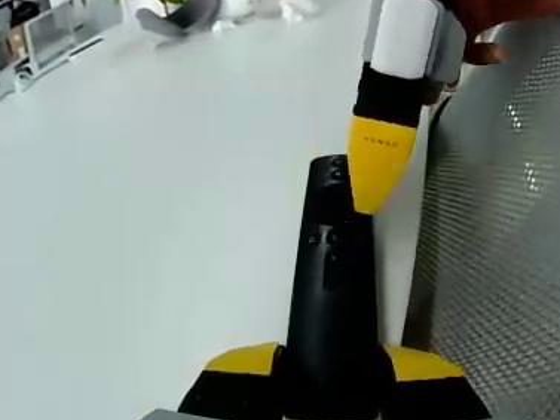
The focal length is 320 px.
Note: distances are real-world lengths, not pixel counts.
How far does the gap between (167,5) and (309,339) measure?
676 mm

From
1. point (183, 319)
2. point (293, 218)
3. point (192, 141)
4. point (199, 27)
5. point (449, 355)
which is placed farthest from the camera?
point (199, 27)

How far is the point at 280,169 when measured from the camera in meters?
0.211

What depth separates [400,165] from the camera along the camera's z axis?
0.114 meters

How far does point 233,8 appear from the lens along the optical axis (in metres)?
0.530

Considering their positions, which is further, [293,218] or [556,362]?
[293,218]

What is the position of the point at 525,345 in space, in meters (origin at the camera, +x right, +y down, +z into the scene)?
(0.090, 0.055, 0.085)

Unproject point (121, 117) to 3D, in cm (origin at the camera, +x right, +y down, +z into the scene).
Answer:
(-18.3, -9.8, 31.1)

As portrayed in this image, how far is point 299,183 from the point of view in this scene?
7.85 inches

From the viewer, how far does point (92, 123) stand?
31.7 centimetres

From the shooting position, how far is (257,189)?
7.90 inches

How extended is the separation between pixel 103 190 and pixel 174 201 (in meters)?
0.077

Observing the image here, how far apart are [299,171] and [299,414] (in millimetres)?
148

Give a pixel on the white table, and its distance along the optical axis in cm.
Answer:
(98, 238), 19.2 cm

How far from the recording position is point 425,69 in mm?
90

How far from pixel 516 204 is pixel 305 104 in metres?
0.197

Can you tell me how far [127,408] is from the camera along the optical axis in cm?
11.5

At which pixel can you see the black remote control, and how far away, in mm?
(329, 297), 122 mm

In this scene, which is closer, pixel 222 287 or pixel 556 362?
pixel 556 362
